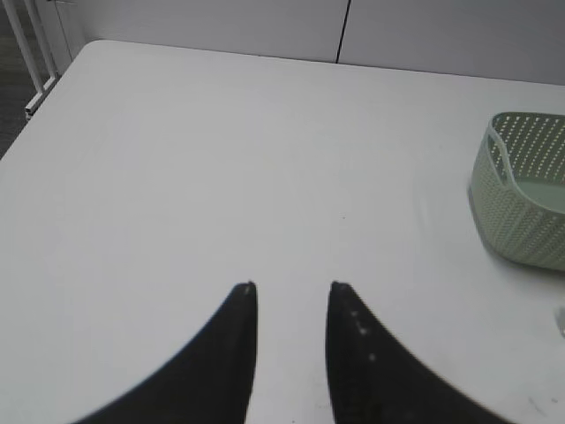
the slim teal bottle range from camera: no slim teal bottle in view
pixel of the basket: 522,204
